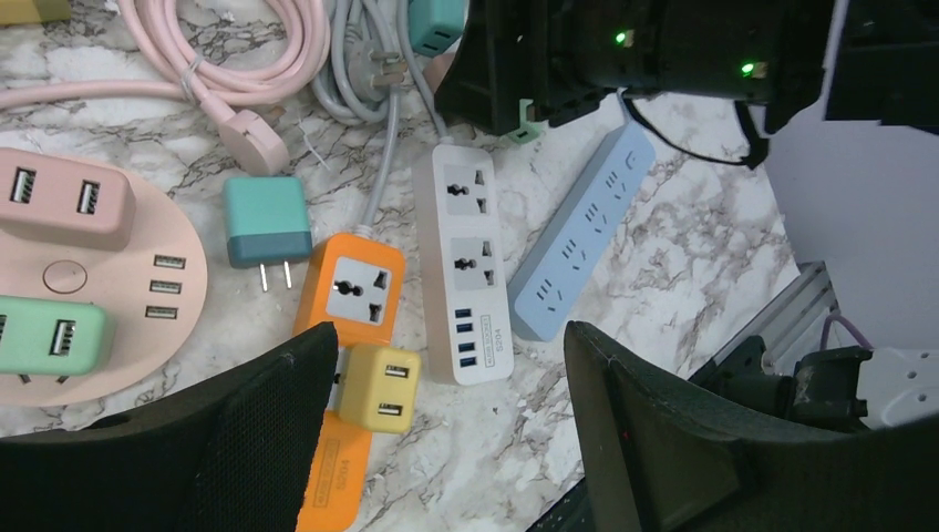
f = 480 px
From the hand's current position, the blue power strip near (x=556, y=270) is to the right.
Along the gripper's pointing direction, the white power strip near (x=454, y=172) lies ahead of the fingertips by 6.8 in.
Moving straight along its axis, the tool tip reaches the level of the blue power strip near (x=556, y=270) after 5.9 in.
